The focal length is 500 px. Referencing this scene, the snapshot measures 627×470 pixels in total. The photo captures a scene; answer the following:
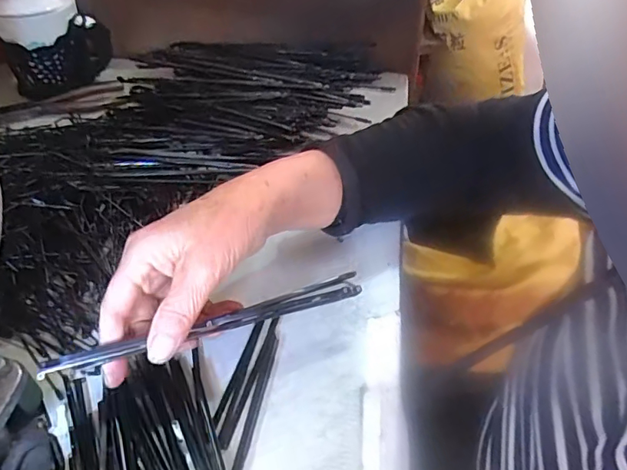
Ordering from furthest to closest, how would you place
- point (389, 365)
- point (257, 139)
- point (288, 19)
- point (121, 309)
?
point (288, 19), point (257, 139), point (389, 365), point (121, 309)

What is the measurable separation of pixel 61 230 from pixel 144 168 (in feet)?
0.295

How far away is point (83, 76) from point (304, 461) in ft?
1.594

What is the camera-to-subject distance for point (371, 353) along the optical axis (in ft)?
1.060

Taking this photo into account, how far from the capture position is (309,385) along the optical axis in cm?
30.7

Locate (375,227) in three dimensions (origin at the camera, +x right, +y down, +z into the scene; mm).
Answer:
(48, -6, 397)

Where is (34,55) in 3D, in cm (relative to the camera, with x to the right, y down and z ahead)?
(-29.6, -19.0, 51.6)

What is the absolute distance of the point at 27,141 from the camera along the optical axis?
47.7 centimetres

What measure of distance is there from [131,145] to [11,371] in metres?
0.239

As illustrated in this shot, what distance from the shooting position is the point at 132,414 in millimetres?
288

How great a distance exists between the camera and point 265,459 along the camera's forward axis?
275 mm

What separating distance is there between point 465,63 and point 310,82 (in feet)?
3.932

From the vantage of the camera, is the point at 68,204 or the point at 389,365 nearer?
the point at 389,365

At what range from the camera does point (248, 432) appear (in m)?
0.285

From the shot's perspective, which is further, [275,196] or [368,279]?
[368,279]

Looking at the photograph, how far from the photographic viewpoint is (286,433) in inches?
11.27

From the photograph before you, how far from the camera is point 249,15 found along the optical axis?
57.5 cm

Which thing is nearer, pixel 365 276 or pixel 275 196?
pixel 275 196

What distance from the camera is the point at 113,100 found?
1.765 ft

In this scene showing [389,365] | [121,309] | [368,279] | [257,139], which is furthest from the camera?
[257,139]

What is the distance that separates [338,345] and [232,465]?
99 mm

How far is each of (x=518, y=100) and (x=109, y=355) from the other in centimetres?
33.4

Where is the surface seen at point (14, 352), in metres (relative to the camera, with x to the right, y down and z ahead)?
(-0.199, 0.078, 0.323)
